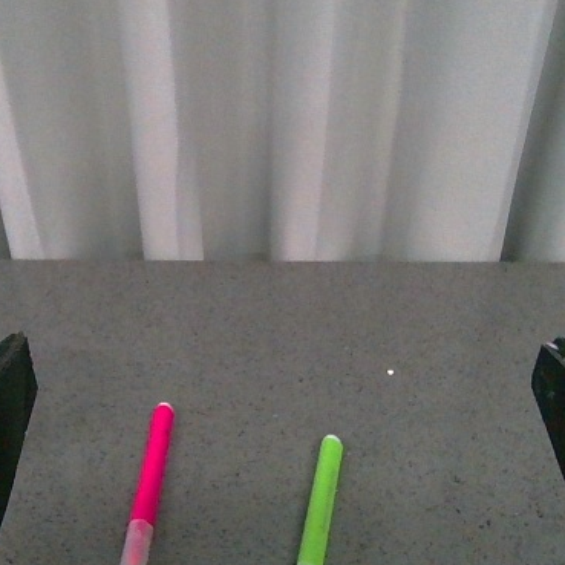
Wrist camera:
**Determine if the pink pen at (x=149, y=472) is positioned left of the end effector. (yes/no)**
yes

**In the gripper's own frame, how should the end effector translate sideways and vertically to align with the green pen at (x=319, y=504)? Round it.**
5 cm right, then 28 cm down

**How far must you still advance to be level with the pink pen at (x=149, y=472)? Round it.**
19 cm

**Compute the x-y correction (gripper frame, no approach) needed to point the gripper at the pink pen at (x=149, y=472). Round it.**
6 cm left, then 28 cm down

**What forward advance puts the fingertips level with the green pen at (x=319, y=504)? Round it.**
17 cm

